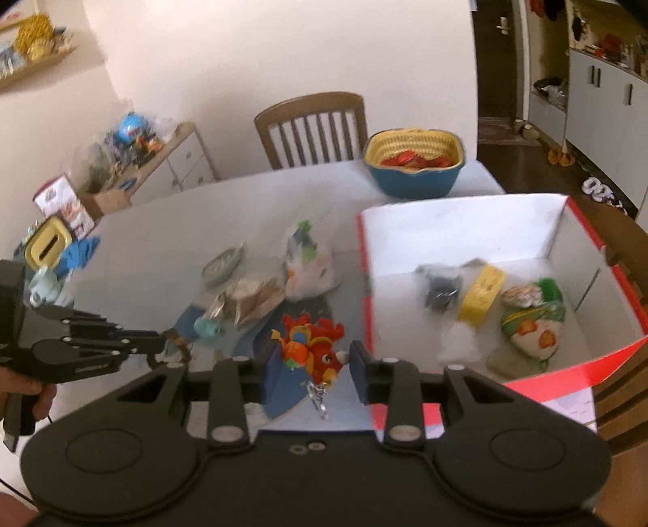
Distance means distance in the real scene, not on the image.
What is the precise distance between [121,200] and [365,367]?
101.4cm

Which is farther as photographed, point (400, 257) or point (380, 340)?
point (400, 257)

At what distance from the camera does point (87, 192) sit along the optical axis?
0.872 m

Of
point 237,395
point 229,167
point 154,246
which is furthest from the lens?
point 229,167

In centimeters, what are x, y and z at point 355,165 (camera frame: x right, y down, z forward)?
(8.4, -24.6, 62.9)

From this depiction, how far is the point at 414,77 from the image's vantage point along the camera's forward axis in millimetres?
1016

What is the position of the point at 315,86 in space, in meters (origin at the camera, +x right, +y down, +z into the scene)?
(-0.008, -0.801, 1.092)

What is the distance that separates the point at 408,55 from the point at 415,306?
1139mm

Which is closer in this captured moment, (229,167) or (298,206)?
(298,206)

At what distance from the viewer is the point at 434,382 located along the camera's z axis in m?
0.086

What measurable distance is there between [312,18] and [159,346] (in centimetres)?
124.5

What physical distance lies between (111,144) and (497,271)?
1.476m

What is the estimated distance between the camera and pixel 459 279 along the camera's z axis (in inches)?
13.68

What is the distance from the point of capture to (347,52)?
97.0cm

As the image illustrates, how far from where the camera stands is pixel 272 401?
31.7cm

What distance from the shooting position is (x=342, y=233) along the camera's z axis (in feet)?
1.593

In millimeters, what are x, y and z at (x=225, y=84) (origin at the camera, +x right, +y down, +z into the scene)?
(-404, -843, 1086)

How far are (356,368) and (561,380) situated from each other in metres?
0.203

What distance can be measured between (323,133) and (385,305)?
106.6 centimetres

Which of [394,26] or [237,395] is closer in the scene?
[237,395]

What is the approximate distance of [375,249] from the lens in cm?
36.7

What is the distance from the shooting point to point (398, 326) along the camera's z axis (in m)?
0.344

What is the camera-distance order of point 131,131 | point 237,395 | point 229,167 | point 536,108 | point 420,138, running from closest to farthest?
point 237,395 → point 420,138 → point 131,131 → point 229,167 → point 536,108
